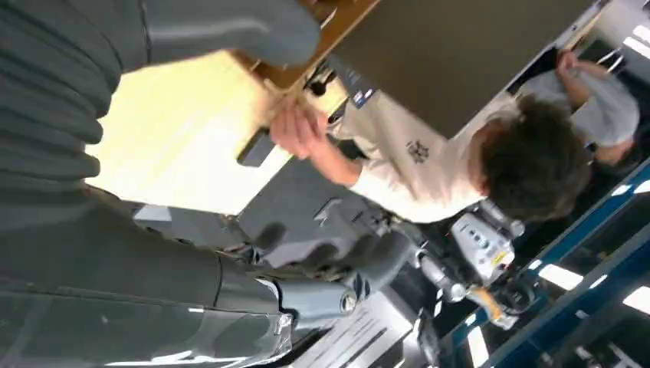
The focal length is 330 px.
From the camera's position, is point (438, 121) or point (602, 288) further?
point (602, 288)

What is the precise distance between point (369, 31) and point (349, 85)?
0.592 feet

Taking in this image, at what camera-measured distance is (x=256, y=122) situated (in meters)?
0.517

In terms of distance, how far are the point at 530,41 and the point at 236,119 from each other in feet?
1.208

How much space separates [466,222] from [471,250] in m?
0.162

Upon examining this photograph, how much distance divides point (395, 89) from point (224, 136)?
0.259 meters

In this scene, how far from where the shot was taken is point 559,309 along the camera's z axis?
3.360 metres

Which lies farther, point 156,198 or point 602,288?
point 602,288

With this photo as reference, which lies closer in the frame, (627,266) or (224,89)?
(224,89)

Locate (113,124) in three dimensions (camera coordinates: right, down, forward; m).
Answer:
(-0.223, -0.065, 0.348)

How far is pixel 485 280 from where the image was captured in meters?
1.829

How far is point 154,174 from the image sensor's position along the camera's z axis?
447 millimetres

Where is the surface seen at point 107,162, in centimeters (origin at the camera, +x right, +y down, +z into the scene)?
(-24.9, -2.8, 37.9)

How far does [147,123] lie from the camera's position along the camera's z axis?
0.379m

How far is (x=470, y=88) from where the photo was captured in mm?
331

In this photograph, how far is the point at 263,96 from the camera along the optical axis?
48.6cm

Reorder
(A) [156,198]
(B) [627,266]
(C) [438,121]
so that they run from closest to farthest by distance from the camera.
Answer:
(C) [438,121], (A) [156,198], (B) [627,266]

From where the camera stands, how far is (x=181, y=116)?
0.409 meters

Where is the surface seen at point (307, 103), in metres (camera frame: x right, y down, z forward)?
(-0.027, -0.134, 0.535)

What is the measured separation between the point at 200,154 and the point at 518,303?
80.29 inches

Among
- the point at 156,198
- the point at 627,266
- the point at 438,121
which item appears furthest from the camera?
the point at 627,266

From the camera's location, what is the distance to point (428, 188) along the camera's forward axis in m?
0.860

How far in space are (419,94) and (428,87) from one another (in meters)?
0.011
